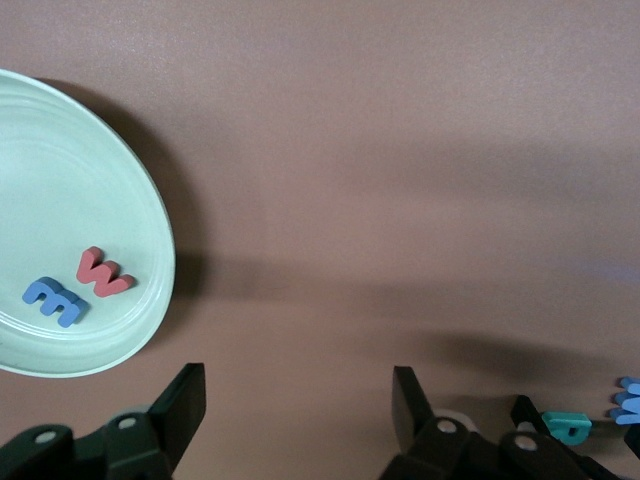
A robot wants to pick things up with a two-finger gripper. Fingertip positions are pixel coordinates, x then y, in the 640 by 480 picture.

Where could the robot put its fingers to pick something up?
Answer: [[92, 298], [116, 249]]

